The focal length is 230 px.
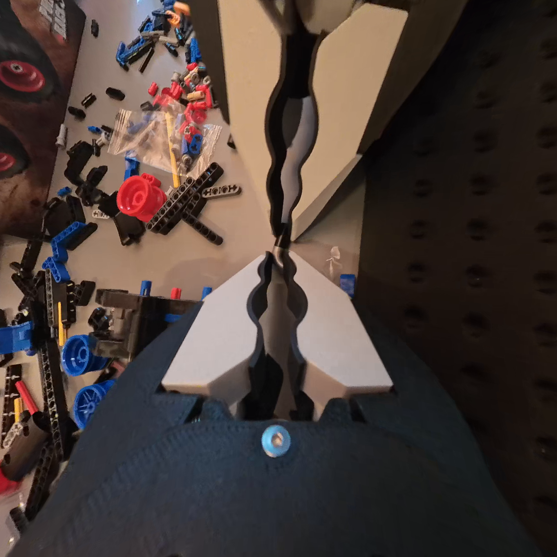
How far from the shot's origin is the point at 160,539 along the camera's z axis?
3.8cm

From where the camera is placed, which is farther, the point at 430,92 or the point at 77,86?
the point at 77,86

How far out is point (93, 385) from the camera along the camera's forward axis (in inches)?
6.59

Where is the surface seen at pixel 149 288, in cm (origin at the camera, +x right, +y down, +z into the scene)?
(-6.8, 0.5, 12.3)

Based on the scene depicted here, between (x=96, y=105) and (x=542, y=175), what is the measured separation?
0.35m

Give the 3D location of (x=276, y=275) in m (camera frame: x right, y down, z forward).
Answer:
(-0.001, -0.002, 0.155)

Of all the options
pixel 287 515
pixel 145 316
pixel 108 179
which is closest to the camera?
pixel 287 515

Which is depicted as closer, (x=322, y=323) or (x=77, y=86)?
(x=322, y=323)

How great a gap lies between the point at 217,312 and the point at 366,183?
0.11 metres

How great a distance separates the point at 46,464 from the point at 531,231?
35.1cm

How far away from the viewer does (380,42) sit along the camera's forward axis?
0.247ft

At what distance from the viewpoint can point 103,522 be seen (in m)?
0.04

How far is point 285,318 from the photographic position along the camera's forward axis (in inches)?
5.88

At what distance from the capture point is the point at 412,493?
1.66 inches

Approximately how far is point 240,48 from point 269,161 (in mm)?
41

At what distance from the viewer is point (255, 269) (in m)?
0.11

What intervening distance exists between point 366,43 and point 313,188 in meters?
0.05

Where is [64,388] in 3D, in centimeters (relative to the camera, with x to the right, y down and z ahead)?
(-18.7, 9.6, 20.5)

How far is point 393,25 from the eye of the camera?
0.236 feet

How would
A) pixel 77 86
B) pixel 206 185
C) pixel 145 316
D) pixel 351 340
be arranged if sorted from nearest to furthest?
pixel 351 340, pixel 145 316, pixel 206 185, pixel 77 86

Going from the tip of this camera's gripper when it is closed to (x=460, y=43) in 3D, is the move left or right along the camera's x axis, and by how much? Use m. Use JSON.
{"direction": "right", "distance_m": 0.092}

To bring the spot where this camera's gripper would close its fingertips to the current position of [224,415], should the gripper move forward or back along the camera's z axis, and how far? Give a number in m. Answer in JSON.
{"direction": "back", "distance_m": 0.095}

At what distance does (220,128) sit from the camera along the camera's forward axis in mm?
184

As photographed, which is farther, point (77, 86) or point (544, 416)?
point (77, 86)

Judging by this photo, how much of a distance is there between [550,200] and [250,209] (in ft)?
0.50

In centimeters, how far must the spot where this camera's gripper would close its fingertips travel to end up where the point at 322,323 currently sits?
7.7

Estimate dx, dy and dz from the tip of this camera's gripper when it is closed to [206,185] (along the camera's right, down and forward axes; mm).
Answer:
(-55, -55, 26)
